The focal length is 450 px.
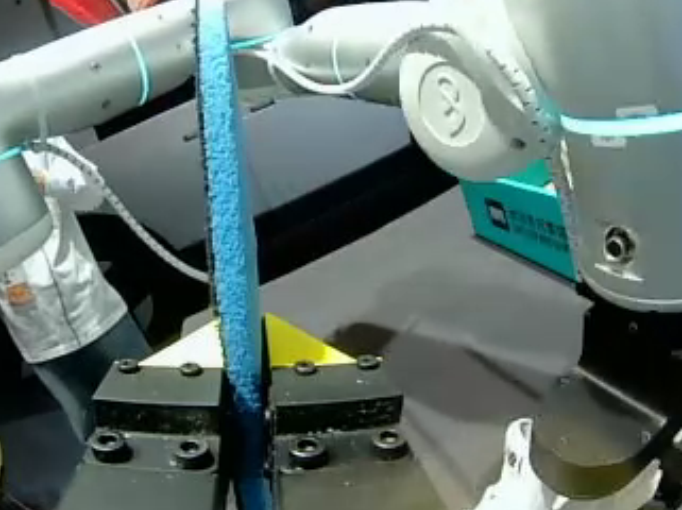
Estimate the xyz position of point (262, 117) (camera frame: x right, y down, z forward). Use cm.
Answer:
(-45.0, -79.3, 249.7)

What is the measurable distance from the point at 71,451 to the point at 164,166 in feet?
5.773

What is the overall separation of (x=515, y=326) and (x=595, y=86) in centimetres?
51.6

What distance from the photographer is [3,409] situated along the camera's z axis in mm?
2457

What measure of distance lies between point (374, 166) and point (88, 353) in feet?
6.823

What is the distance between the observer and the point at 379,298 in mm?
816

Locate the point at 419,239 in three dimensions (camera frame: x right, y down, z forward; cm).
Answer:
(16.8, -3.0, 95.4)

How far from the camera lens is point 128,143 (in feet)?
7.694

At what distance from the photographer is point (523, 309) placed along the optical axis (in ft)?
2.015

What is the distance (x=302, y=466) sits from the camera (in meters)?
0.076

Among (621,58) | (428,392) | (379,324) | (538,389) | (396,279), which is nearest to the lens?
(621,58)

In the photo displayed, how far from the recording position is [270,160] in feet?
8.552

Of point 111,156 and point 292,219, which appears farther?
point 292,219

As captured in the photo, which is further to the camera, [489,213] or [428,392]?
[489,213]

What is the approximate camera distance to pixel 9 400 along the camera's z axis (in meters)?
2.544

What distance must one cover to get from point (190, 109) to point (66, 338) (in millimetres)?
1682

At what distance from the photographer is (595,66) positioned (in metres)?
0.122
